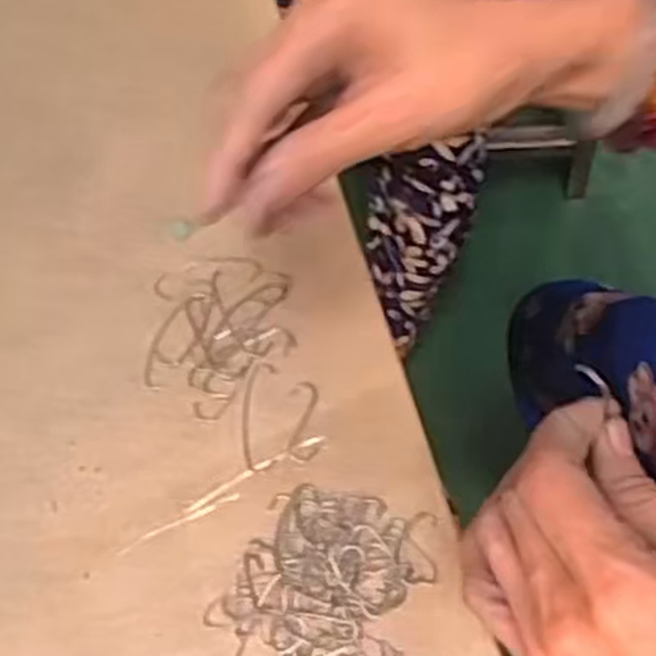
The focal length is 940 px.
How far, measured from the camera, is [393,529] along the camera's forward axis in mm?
403

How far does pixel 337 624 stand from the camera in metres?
0.385

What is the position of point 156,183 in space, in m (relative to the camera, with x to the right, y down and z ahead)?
(-0.087, -0.073, 0.488)

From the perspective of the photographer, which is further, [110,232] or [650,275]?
[650,275]

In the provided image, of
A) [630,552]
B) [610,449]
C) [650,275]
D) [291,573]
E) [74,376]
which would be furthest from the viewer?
[650,275]

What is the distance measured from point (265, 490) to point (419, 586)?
0.080 meters

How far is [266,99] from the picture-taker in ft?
1.007

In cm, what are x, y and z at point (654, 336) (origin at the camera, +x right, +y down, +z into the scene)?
(22.5, 0.6, 63.7)

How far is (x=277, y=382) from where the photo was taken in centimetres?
43.7

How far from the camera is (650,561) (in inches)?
9.46

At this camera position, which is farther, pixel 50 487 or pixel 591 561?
pixel 50 487

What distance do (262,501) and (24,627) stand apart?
11.3 centimetres

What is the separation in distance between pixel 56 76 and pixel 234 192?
0.826 feet

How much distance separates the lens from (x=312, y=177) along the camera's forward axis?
0.315 meters

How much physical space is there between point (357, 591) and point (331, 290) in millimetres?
143

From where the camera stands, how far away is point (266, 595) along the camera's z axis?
393 mm

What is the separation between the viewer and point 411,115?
12.13 inches

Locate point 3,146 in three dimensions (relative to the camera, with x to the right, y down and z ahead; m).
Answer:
(-0.169, -0.094, 0.503)

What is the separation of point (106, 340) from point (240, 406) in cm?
7.4

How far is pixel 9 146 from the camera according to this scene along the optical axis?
1.651 ft

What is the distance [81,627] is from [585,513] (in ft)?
0.789

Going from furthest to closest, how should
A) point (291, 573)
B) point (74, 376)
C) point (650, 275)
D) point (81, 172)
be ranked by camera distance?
point (650, 275) → point (81, 172) → point (74, 376) → point (291, 573)

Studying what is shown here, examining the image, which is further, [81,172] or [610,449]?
[81,172]
